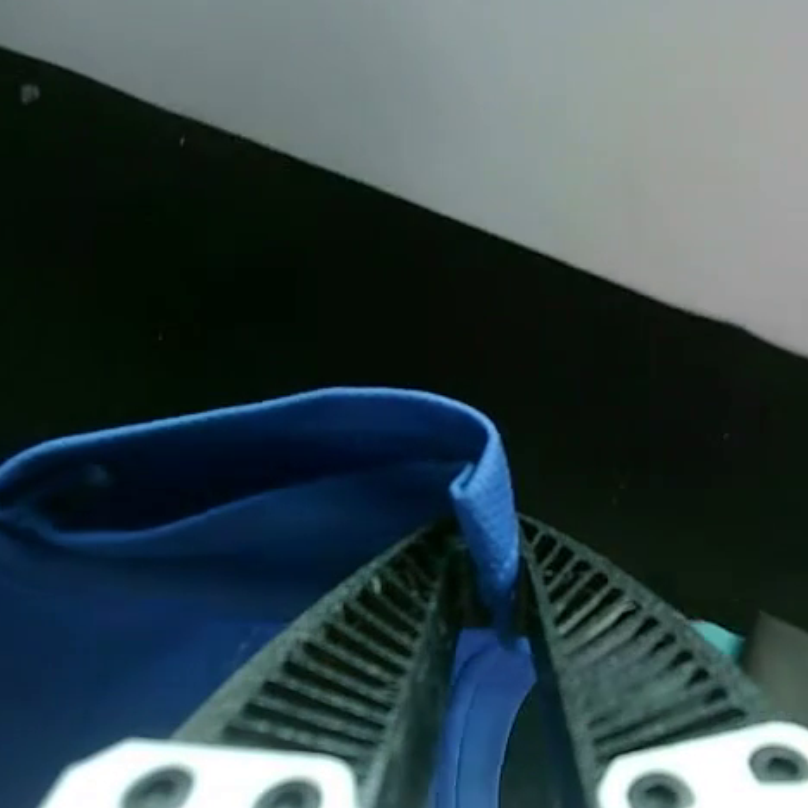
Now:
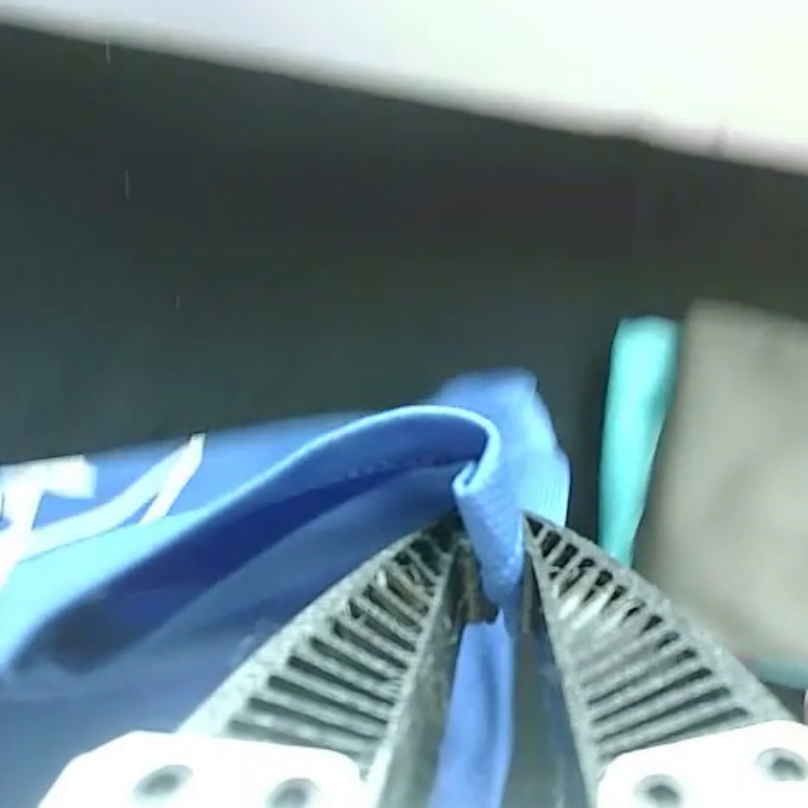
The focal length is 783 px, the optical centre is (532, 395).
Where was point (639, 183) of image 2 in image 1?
[729, 386]
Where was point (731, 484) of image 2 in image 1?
out of view
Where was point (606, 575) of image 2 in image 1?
on the gripper
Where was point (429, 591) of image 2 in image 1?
on the gripper
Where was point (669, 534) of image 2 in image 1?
out of view
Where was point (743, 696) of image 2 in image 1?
on the gripper
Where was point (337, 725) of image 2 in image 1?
on the gripper
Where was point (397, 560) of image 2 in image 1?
on the gripper
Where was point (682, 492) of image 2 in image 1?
out of view
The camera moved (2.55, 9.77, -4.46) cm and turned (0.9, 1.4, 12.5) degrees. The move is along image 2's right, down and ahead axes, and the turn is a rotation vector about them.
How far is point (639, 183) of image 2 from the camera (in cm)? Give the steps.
Match in image 1: (729, 386)
Lens distortion: small
Corrected for the turn = (729, 386) rotated by (-0.9, -1.4, -12.5) degrees = (704, 358)
Disparity in y = 358 - 183 = 175 px
Pixels from centre = 358 - 395 = -37 px
Depth = (focal length * move down - pixels from centre * move ahead) / disparity = (783 * 9.77 - (-37) * (-4.46)) / 175 = (7649.91 - 165.02) / 175 = 7484.89 / 175 = 42.8 cm
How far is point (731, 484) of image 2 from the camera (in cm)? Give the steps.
Match in image 1: out of view, so can't triangulate
Depth: about 28.2 cm
